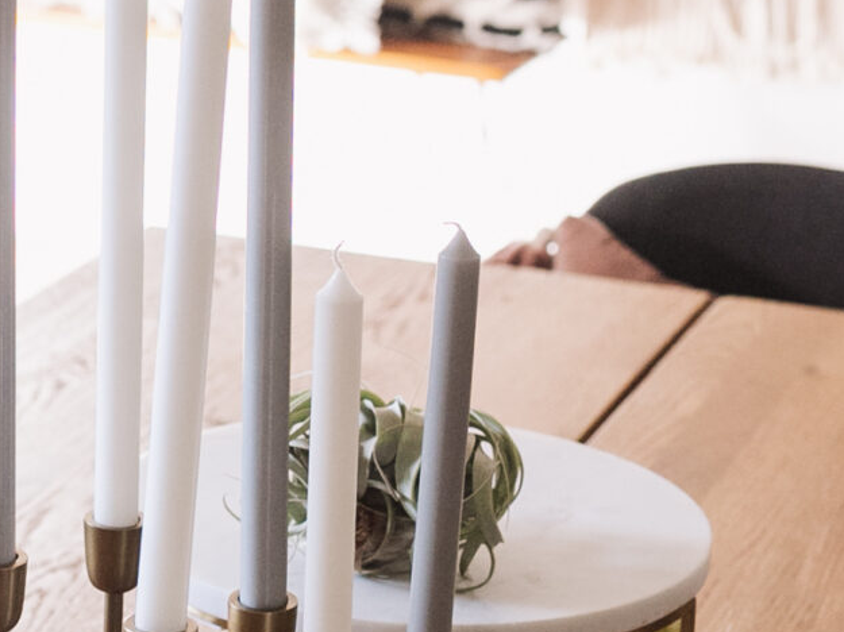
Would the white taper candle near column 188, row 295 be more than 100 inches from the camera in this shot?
No
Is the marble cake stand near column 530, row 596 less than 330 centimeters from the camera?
Yes
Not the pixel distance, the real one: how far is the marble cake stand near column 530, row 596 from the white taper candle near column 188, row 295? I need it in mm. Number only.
425
